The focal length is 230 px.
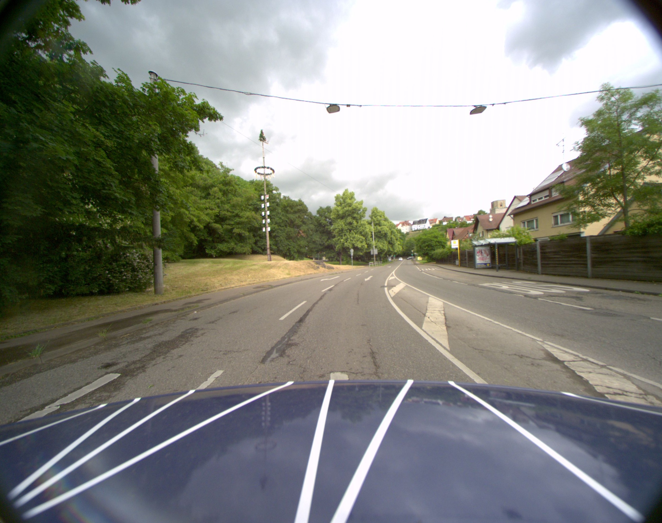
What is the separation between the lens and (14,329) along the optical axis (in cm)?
597

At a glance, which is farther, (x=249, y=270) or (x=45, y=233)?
(x=249, y=270)

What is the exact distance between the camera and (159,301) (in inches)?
378

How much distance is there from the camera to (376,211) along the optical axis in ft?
200

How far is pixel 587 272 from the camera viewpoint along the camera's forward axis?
1148 cm

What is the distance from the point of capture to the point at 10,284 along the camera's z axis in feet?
18.6

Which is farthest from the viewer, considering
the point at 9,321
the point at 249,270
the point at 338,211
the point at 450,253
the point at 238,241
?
the point at 338,211

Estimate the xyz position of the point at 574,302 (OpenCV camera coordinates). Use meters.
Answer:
(8.31, 1.30, 7.98)

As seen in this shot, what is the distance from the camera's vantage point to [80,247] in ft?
22.0

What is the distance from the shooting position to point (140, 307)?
335 inches

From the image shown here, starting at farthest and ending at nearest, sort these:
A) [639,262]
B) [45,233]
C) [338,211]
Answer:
[338,211], [639,262], [45,233]

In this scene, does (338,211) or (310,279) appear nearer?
(310,279)

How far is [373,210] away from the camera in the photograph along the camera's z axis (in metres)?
61.5

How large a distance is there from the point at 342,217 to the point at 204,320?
135 feet

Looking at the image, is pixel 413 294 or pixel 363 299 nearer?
pixel 363 299

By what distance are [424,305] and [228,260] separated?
31.3m

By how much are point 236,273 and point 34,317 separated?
1270cm

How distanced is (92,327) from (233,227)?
3218cm

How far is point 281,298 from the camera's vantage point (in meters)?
10.7

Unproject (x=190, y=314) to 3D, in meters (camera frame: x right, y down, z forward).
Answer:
(-4.54, 1.62, 7.45)

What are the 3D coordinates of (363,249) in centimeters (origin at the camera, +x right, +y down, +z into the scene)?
(589, -280, 4426)

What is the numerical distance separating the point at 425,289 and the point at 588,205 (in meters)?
9.05

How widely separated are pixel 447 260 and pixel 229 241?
36.5 meters
